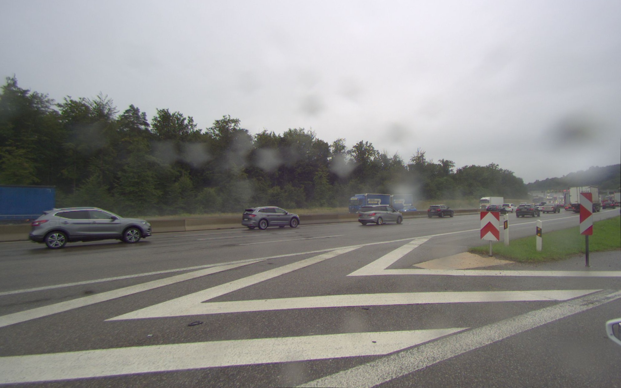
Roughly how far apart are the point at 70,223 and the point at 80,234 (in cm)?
54

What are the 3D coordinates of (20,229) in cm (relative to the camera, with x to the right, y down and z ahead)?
(-1083, 117, 1179)

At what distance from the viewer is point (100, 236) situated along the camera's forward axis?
44.7 feet

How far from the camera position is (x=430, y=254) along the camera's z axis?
814 cm

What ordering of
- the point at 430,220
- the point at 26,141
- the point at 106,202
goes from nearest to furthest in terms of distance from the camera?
the point at 430,220 < the point at 106,202 < the point at 26,141

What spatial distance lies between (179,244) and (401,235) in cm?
875

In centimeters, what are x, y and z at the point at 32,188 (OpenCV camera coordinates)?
(-2525, -72, 2864)

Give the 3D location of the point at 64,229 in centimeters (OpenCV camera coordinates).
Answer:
(-986, 125, 1265)

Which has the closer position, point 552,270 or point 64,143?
point 552,270

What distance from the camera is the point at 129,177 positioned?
59634mm

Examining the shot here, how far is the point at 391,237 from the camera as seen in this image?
12676mm

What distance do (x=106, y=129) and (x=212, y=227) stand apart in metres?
67.8

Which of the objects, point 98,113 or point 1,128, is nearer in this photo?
point 1,128

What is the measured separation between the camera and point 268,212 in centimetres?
2310

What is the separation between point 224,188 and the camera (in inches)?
3008

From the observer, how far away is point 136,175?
62308mm

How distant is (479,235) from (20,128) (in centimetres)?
8846

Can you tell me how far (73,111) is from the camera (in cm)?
7162

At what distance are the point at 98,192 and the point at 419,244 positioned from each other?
211 ft

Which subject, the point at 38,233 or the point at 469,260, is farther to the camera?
the point at 38,233

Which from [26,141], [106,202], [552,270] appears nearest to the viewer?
[552,270]

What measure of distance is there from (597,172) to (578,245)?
3543 millimetres

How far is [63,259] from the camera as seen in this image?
41.2 feet
